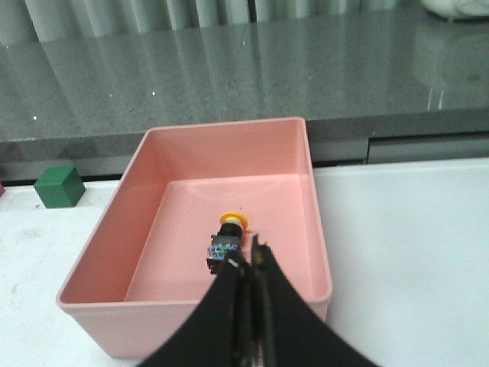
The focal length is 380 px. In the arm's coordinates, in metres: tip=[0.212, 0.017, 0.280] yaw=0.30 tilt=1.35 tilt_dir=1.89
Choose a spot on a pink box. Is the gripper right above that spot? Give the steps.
Pink box: pixel (140, 277)
Going straight down, the gripper lands: below the image
Gap right in the image ≈ -0.165 m
Gap up in the image ≈ 0.238 m
Image right, in the arm's axes = (cos(yaw), sin(yaw)) = (cos(0.30), sin(0.30)) = (0.955, 0.296)
Image up, in the arm's axes = (-sin(yaw), cos(yaw)) = (-0.296, 0.955)
Move = gap right · image right + gap up · image up = -0.165 · (0.955, 0.296) + 0.238 · (-0.296, 0.955) = (-0.228, 0.178) m
Goal = tip + move = (0.212, 0.017) + (-0.228, 0.178) = (-0.016, 0.195) m
Length of the move = √((-0.228)² + 0.178²) = 0.289 m
Lined up (within 0.02 m)? 0.289 ≥ 0.02, so no
